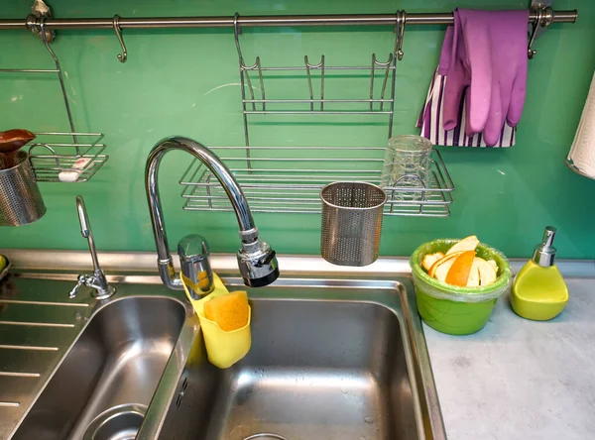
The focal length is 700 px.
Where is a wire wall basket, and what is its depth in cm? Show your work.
Pixel: (308, 178)
Edge pixels: (183, 176), (453, 184)
Apparent size = sqrt((453 - 183)^2 + (184 - 176)^2) = 270 px
Physical size: about 45.5 cm
Distance = focal length * physical size / apparent size = 700 * 45.5 / 270 = 118.0 cm
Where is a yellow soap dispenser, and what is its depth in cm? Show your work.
Pixel: (540, 283)
Edge pixels: (535, 319), (549, 226)
Apparent size = sqrt((549 - 535)^2 + (319 - 226)^2) = 94 px
Physical size: about 15.2 cm
Distance = focal length * physical size / apparent size = 700 * 15.2 / 94 = 113.2 cm
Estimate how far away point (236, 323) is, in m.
1.14
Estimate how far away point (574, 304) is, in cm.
117.8
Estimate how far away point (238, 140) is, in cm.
116.7
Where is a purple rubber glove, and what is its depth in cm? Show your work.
Pixel: (487, 70)
Edge pixels: (486, 144), (493, 11)
Apparent size = sqrt((493 - 486)^2 + (144 - 11)^2) = 133 px
Physical size: about 19.3 cm
Distance = focal length * physical size / apparent size = 700 * 19.3 / 133 = 101.6 cm
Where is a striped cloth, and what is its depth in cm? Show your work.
Pixel: (458, 132)
Edge pixels: (423, 106), (511, 146)
Apparent size = sqrt((511 - 423)^2 + (146 - 106)^2) = 97 px
Physical size: about 15.0 cm
Distance = focal length * physical size / apparent size = 700 * 15.0 / 97 = 108.2 cm
